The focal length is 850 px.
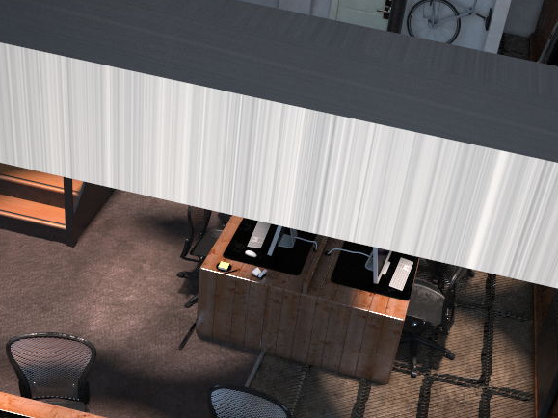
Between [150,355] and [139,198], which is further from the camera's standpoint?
[139,198]

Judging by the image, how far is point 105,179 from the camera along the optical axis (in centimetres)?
39

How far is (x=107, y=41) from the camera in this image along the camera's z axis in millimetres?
380

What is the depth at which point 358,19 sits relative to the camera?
1214 centimetres

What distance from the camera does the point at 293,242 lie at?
747 cm

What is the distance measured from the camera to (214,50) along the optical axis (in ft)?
1.26

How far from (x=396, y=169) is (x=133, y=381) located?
6.92 m

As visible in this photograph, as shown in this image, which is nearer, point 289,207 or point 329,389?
point 289,207

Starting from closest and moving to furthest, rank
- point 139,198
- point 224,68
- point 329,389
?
point 224,68 < point 329,389 < point 139,198

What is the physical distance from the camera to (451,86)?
1.26ft

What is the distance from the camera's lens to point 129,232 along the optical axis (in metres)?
8.69

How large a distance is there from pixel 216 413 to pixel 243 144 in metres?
5.58

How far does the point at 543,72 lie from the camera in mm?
407

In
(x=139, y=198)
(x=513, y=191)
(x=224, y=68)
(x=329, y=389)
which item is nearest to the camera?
(x=513, y=191)

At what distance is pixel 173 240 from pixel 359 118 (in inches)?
330

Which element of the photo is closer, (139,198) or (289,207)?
(289,207)

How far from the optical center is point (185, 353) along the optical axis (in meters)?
7.34

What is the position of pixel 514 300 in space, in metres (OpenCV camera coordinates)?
(2.36, 0.91, 8.42)

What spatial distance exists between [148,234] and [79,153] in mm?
8402

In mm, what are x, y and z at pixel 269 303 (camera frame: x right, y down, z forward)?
(-78, 792, 7147)

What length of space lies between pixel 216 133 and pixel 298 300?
6.73 m

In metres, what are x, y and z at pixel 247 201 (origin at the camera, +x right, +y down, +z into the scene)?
(-0.01, 0.00, 0.38)

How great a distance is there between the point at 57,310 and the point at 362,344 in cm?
270
